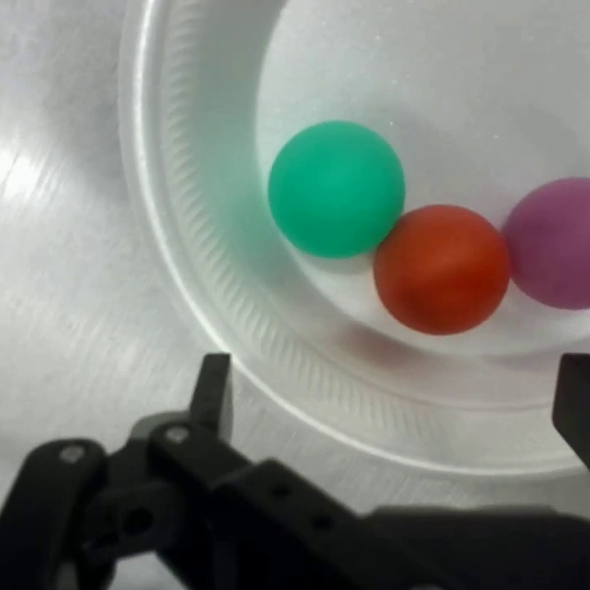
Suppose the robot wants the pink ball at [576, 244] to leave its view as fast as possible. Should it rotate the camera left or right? Left
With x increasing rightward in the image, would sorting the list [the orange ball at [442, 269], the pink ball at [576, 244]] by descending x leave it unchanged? No
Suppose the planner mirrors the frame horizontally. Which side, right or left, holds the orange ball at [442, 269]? Left
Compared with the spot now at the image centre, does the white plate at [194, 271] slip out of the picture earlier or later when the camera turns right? Earlier
